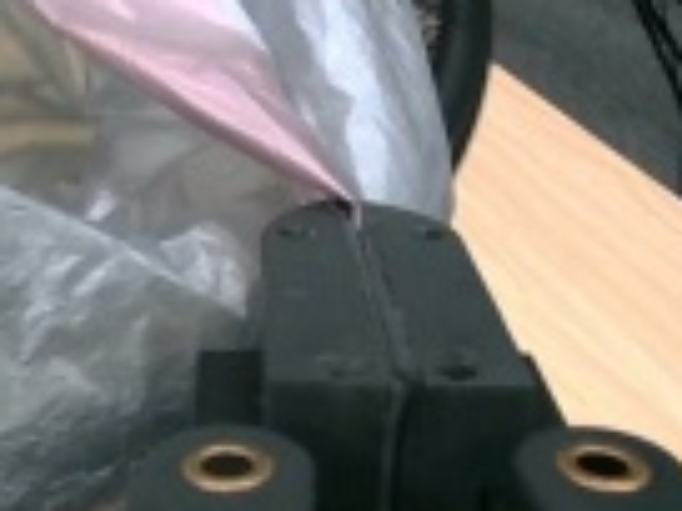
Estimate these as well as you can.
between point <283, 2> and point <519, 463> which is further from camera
Between point <283, 2> and point <519, 463>, the one lying at greater depth is point <283, 2>.
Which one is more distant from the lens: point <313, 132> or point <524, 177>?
Given point <313, 132> and point <524, 177>, the farther one from the lens is point <524, 177>.
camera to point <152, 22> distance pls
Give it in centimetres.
The z-distance from the camera to point <152, 22> is 14.4 cm.
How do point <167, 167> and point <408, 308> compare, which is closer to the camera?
Of point <167, 167> and point <408, 308>, the lower depth value goes to point <408, 308>.
